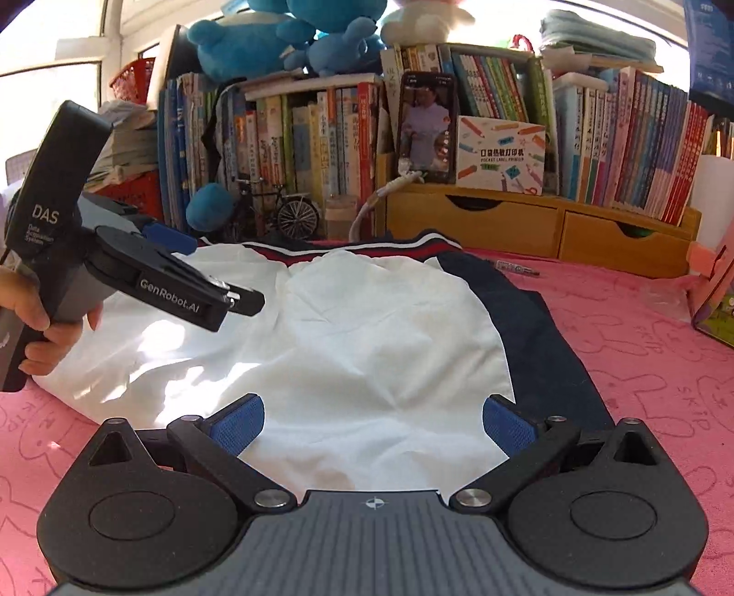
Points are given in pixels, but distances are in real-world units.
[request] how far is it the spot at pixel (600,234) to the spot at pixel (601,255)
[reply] Best guess: 0.031 meters.
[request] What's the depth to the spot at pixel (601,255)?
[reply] Roughly 0.398 meters.
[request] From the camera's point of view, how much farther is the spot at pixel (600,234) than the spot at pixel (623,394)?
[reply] 0.180 meters behind.
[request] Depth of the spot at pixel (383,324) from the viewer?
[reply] I'd say 0.224 meters.
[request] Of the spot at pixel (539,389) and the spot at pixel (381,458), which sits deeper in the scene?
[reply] The spot at pixel (539,389).
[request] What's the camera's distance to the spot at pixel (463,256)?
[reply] Close to 0.320 meters.
